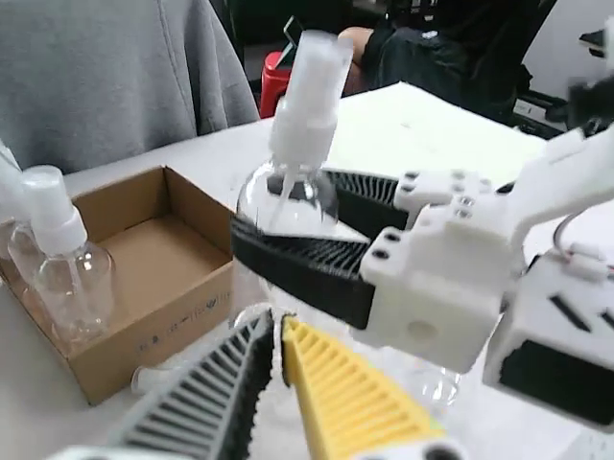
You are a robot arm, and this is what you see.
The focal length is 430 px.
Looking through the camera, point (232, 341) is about 11.2 centimeters away.
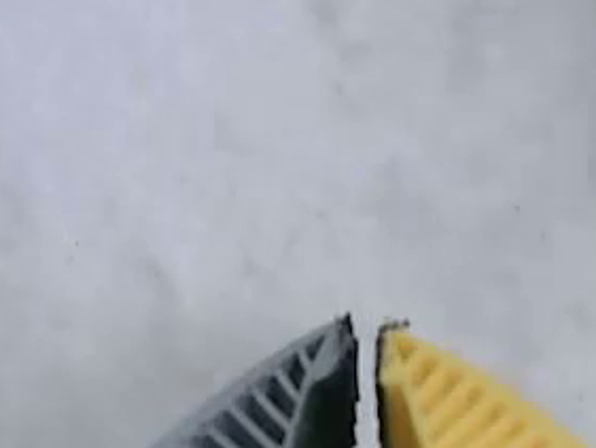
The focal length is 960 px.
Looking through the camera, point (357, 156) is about 21.5 centimeters away.
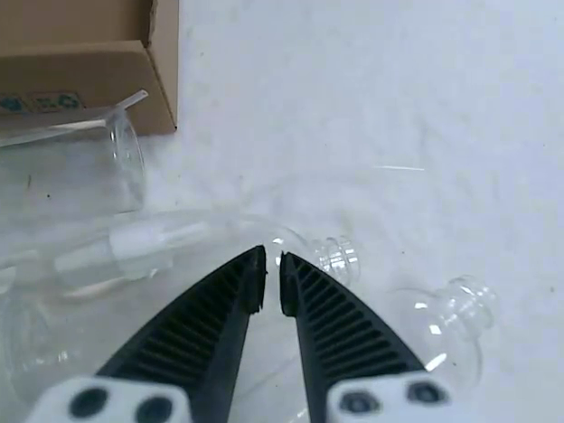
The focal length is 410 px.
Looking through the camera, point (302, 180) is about 22.1 centimeters away.
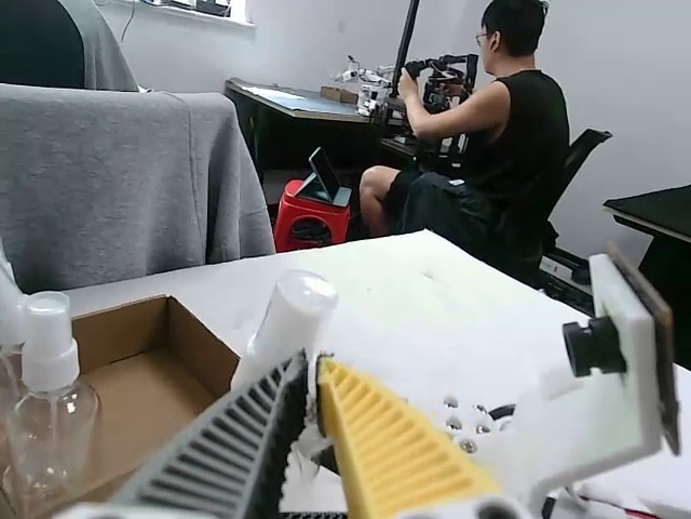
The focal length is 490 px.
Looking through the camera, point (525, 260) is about 154.1 centimeters away.
